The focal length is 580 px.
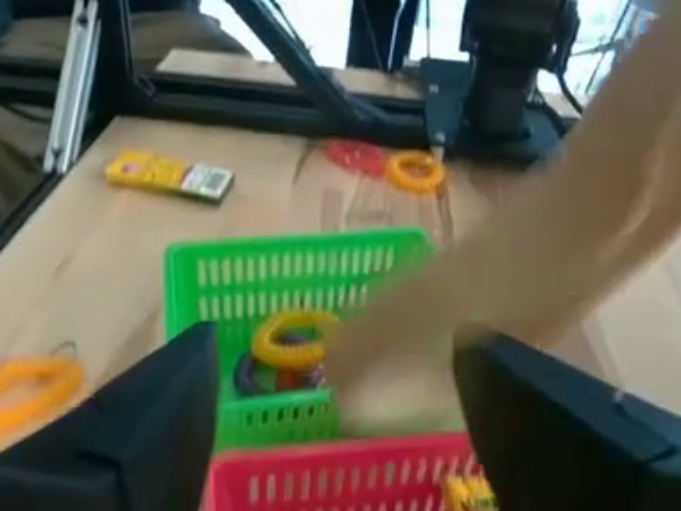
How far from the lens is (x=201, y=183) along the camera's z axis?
44.7 cm

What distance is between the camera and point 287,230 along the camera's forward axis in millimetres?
432

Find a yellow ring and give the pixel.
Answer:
[294, 341]

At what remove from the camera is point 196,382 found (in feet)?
0.275

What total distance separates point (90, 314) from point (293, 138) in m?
0.268

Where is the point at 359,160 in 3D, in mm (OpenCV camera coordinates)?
(16, -84, 518)

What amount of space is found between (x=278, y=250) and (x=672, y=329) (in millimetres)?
263

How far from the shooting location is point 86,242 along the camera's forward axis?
394mm

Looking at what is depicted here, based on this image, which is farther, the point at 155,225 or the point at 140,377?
the point at 155,225

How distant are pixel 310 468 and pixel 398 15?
89.2 centimetres

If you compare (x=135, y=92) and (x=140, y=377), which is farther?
(x=135, y=92)

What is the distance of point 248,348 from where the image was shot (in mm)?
338

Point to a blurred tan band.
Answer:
(656, 153)

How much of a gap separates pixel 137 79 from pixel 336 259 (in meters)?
0.314

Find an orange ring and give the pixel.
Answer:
[24, 393]

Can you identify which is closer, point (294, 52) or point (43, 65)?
point (294, 52)

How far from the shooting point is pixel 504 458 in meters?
0.090

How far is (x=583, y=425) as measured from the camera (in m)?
0.071

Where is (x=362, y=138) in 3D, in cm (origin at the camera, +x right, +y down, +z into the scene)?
(2.0, -10.9, 54.3)

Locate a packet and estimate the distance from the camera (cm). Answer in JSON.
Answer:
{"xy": [171, 176], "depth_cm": 44.9}

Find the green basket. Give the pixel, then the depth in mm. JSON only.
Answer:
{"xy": [291, 269], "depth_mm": 342}

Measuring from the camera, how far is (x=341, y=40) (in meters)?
1.013
